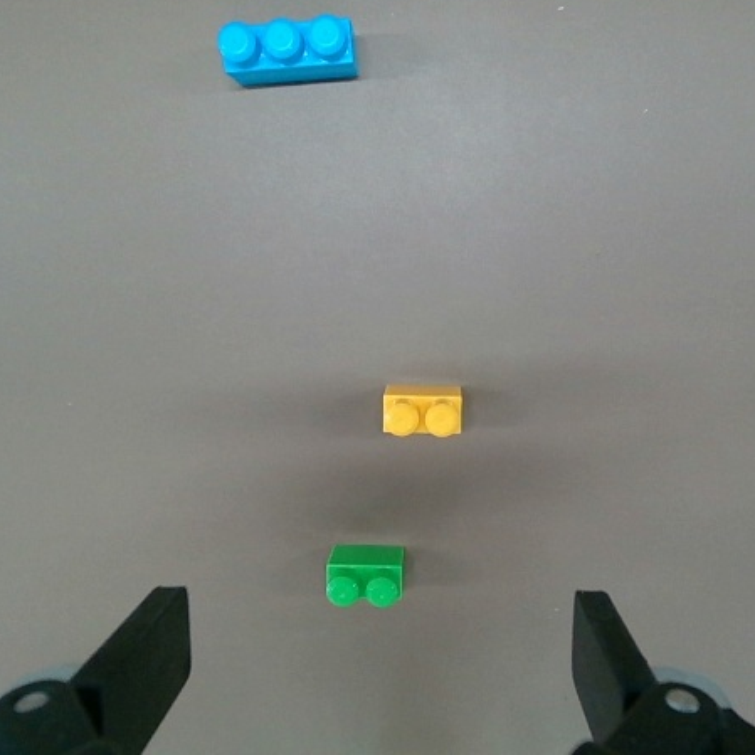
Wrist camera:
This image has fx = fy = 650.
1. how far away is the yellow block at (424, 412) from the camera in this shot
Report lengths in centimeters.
I'd say 50.9 centimeters.
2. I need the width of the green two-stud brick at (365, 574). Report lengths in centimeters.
My estimate is 6.3 centimeters.
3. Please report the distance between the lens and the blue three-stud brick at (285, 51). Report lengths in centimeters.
45.6 centimeters from the camera.
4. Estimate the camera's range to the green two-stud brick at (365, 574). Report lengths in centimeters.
Roughly 53.4 centimeters.
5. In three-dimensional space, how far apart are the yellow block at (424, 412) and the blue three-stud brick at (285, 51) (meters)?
About 0.281 meters apart.
